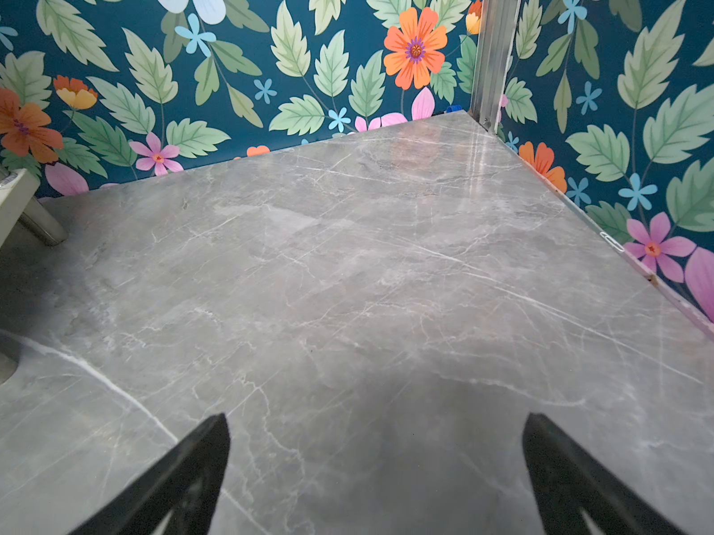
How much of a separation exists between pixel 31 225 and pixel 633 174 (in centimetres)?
58.8

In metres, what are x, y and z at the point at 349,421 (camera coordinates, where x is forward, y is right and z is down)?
(0.175, -0.003, 0.083)

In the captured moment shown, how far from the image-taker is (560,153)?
343 millimetres

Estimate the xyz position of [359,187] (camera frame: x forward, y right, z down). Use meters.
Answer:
(0.326, 0.004, -0.083)

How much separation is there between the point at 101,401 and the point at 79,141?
353 mm

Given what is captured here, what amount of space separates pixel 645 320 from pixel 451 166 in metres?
0.214

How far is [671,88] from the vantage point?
0.216 meters

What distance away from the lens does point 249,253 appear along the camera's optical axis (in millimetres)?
281

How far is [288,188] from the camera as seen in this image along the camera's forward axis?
0.343 metres

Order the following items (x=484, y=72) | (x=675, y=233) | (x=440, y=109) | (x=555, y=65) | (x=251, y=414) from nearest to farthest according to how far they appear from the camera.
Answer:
(x=251, y=414) → (x=675, y=233) → (x=555, y=65) → (x=484, y=72) → (x=440, y=109)

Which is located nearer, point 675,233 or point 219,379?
point 219,379

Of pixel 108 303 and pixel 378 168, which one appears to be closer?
pixel 108 303

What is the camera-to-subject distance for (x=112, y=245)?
31.8 centimetres

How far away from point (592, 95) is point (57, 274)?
54.6 cm

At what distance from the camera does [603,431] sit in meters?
0.152

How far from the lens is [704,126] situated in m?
0.202

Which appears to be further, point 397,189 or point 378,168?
point 378,168

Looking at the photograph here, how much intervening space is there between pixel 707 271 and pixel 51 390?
1.623 ft

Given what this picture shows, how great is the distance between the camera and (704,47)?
0.190 m

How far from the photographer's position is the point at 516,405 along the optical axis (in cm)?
16.6

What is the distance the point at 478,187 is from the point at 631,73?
0.497 feet

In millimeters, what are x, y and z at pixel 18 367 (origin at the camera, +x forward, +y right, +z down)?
(236, -247, 68)

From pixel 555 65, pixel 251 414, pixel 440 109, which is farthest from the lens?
pixel 440 109
